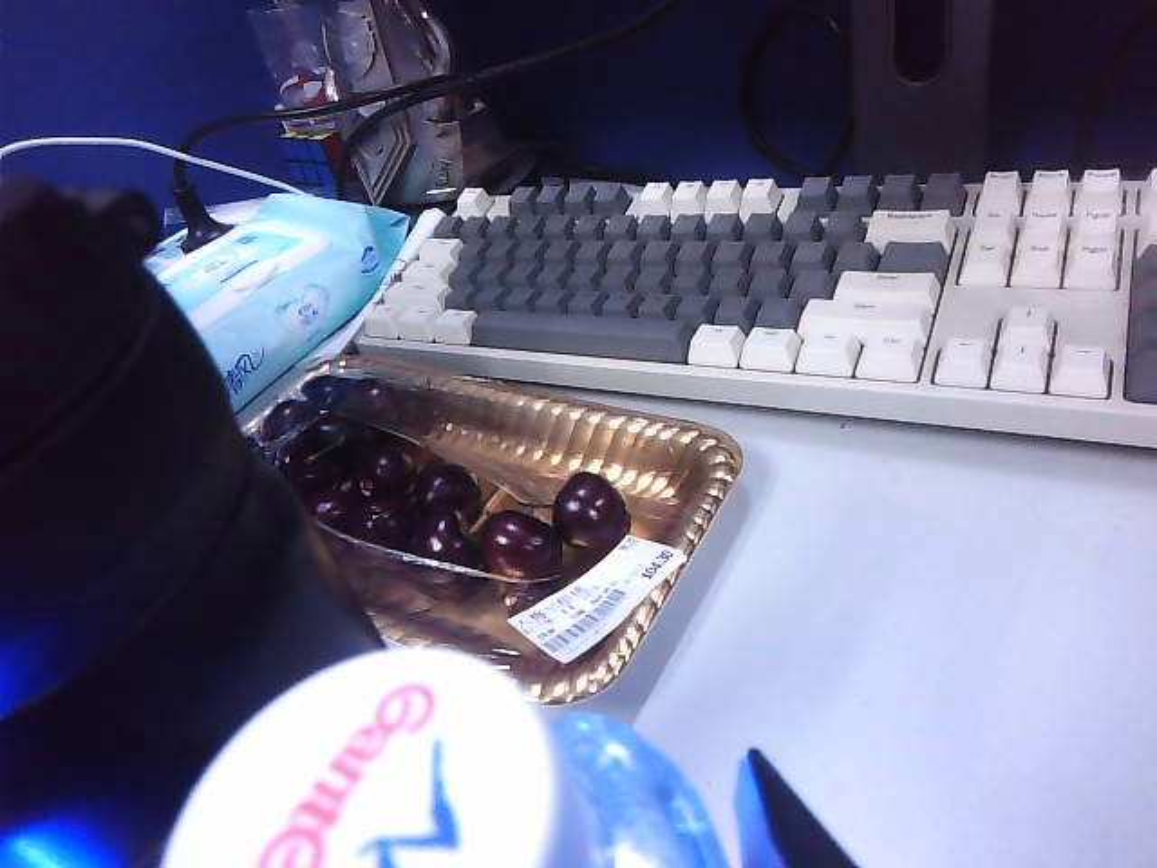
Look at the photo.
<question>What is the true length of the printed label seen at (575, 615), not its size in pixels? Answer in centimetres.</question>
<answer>5.8 cm</answer>
